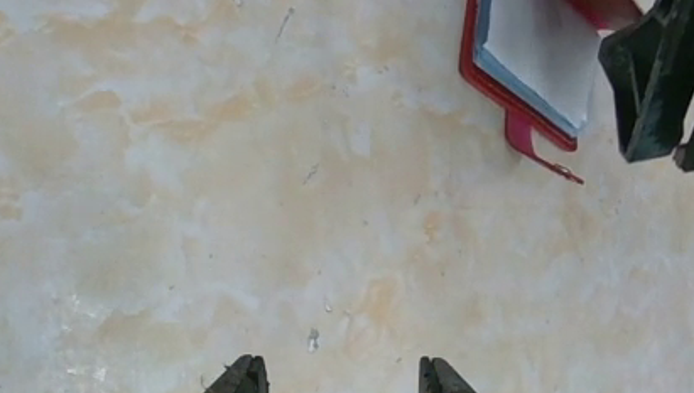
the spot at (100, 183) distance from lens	22.6 cm
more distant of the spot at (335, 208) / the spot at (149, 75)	the spot at (335, 208)
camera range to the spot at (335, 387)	28.1 cm
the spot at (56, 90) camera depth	22.0 cm
